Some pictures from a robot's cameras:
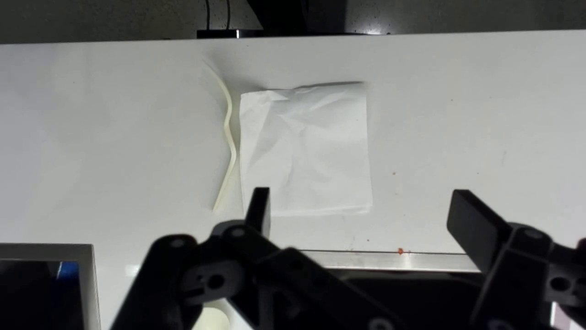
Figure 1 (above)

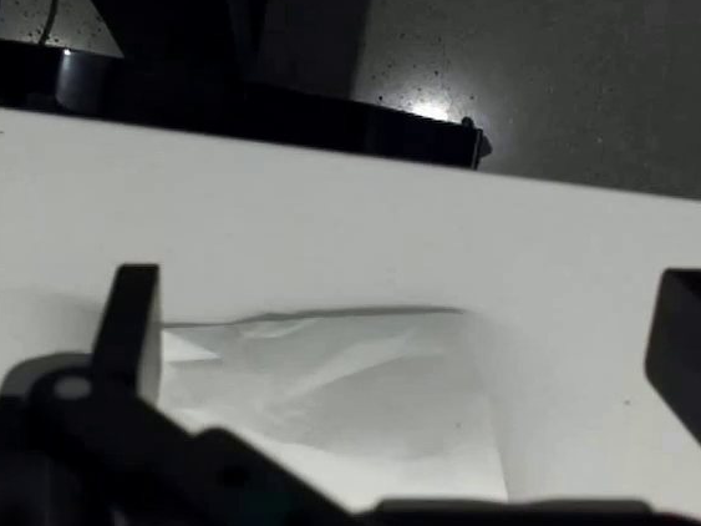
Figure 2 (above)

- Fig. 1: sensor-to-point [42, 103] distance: 33.1 cm
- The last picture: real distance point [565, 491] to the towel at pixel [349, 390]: 6.4 cm
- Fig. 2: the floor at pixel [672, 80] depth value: 114.0 cm
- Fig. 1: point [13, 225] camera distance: 34.9 cm
